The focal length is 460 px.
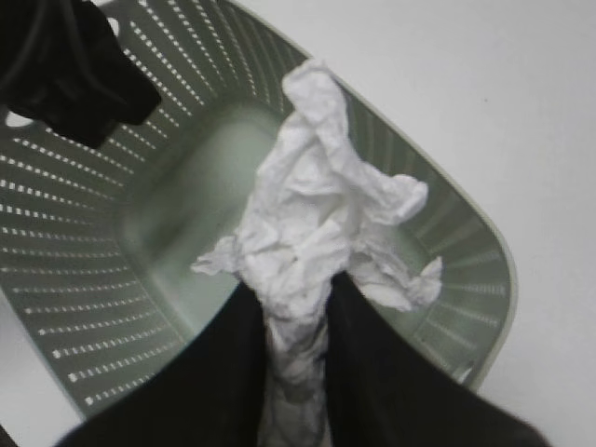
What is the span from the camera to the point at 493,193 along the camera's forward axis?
0.893 ft

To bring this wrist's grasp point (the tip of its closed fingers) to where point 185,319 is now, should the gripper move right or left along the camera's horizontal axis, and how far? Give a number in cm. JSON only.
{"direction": "left", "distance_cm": 7.3}

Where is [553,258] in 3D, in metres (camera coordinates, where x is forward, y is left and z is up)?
(0.254, -0.140, -0.029)

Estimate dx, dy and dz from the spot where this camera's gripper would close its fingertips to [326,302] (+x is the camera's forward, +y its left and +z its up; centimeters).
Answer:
(-2.0, -0.7, 0.4)

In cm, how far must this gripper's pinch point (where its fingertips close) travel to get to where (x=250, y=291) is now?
2.3

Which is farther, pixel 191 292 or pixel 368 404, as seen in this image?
pixel 191 292

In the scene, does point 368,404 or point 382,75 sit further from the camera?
point 382,75

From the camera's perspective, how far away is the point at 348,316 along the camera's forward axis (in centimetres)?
9.1

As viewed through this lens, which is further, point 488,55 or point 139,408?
point 488,55

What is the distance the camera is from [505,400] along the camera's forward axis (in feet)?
0.782

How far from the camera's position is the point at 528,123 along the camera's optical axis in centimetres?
27.8

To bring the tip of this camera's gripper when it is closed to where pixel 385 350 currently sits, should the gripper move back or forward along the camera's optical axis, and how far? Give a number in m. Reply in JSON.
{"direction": "back", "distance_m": 0.042}

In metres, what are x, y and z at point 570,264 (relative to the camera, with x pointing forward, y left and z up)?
(0.251, -0.147, -0.031)

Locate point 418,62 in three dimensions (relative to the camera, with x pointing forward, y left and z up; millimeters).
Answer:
(307, -79, 96)

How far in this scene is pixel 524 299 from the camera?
250 mm

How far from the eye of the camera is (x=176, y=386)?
0.226ft

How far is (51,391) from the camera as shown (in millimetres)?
313

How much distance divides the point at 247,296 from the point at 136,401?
37 mm

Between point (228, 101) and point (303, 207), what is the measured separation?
0.229 metres

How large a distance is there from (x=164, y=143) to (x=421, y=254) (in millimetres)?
188

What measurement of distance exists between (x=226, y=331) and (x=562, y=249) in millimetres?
231

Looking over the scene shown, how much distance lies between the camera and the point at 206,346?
0.081 metres

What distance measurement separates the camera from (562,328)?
0.243m

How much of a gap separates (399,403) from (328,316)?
1.45 inches

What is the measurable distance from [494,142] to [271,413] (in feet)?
0.751
